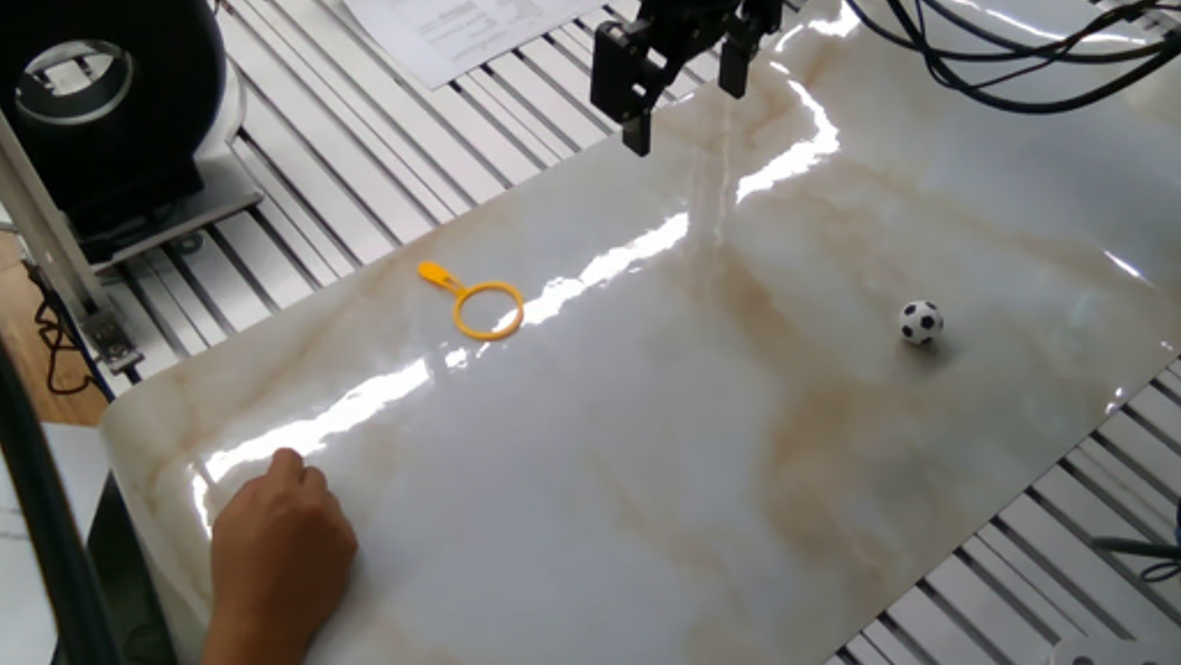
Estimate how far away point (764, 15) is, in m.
0.719
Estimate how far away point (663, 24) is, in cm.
65.0
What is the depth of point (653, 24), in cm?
64.9
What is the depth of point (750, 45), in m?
0.724
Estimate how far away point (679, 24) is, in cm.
66.0
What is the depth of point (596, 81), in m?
0.672
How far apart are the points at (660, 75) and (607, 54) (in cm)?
3.9
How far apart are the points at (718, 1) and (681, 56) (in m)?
0.050
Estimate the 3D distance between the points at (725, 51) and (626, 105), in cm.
11.2
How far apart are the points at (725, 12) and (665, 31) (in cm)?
4.4
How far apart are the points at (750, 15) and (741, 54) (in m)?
0.028
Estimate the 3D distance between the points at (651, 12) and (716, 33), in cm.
6.0
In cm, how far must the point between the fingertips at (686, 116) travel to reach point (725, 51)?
5.2
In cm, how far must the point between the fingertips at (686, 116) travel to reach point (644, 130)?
5.3
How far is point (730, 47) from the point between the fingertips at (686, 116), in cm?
5.6
